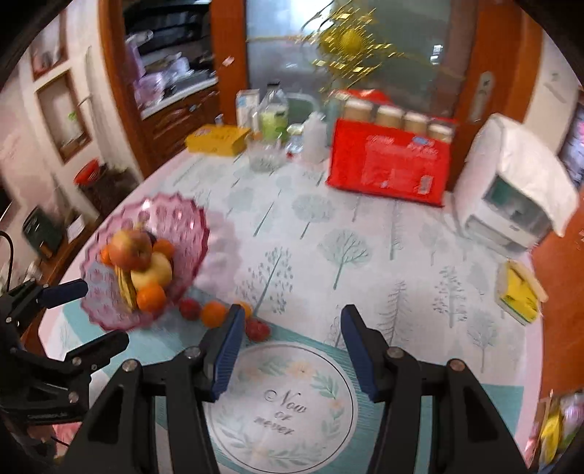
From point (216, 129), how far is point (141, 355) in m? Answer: about 0.620 m
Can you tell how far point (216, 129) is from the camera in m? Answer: about 0.579 m
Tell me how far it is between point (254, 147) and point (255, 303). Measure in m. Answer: about 0.349 m
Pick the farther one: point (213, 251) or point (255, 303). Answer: point (213, 251)
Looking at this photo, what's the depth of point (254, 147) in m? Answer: about 0.471 m
